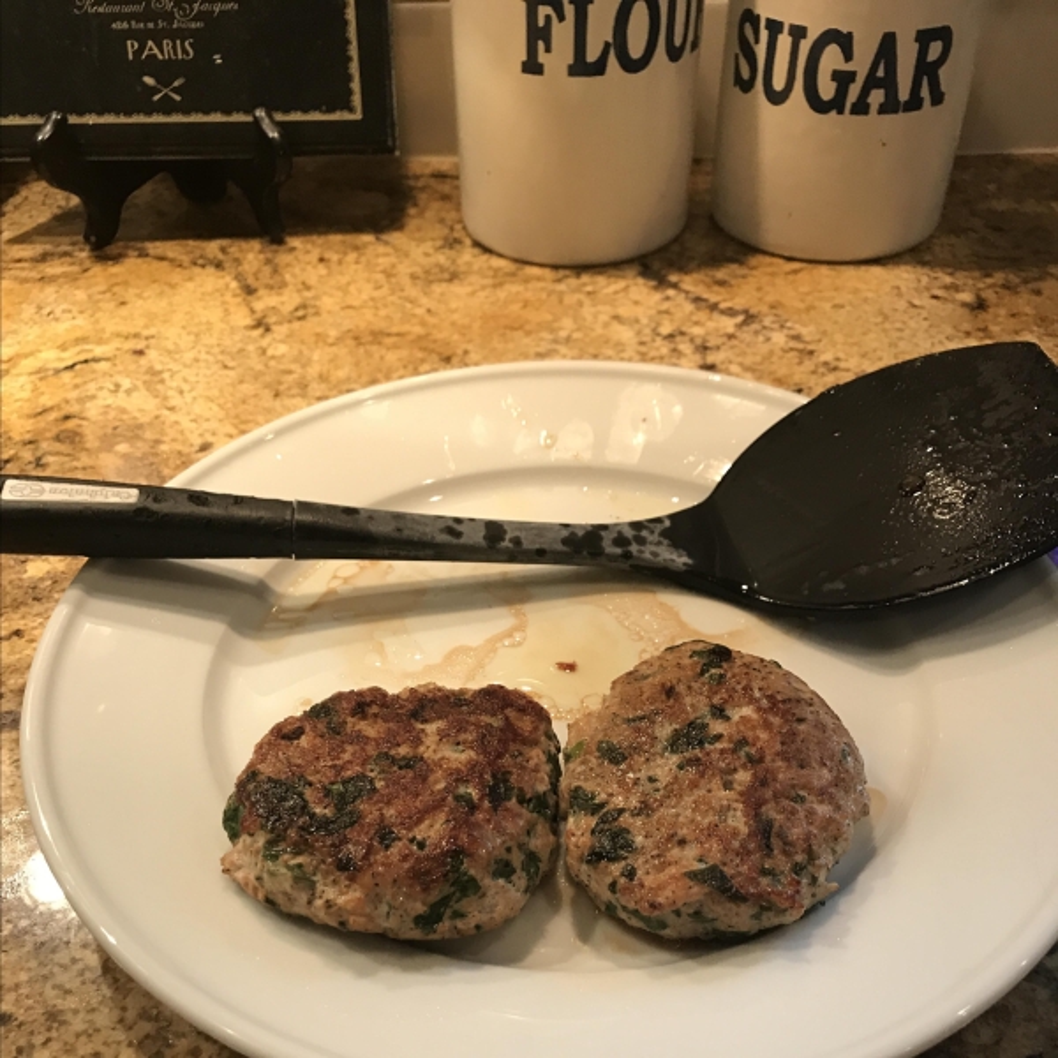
### the depth at the cooked meat patty at (401, 812)?
42.4 cm.

### How much greater is the camera distance to point (1027, 53) than to point (25, 866)?
Around 28.5 cm, I think.

### the metal easel stand or point (418, 491) nearer to camera
Looks like point (418, 491).

### Can you measure the cooked meat patty at (401, 812) to the metal easel stand at (186, 175)?
I'd say 40.8 cm.

### what is distance of point (346, 136) to the camera
I'd say 68.7 cm.

### Point (346, 136) is how far from point (25, 866)?
Estimated: 35.7 cm.

### How far does point (418, 491) sit from point (1027, 53)?
approx 39.3 cm

